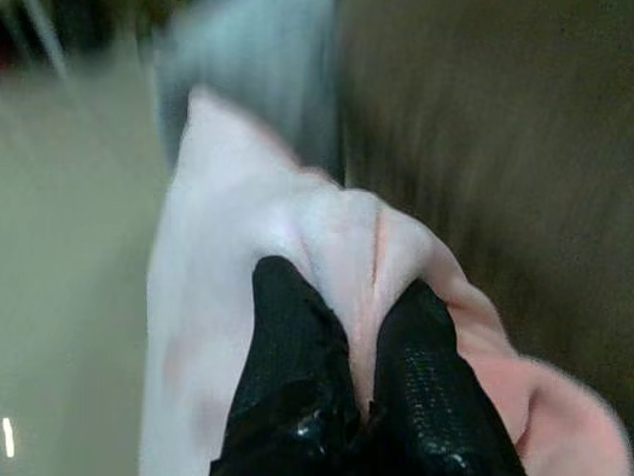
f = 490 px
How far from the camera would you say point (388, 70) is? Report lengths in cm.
23.0
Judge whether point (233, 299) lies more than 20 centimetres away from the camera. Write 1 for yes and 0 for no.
0
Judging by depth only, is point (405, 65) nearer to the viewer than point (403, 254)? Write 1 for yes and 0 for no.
0
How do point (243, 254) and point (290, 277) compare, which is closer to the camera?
point (290, 277)
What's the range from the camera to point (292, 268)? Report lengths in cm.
8.8
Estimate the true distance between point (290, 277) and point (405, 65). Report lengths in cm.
16.6
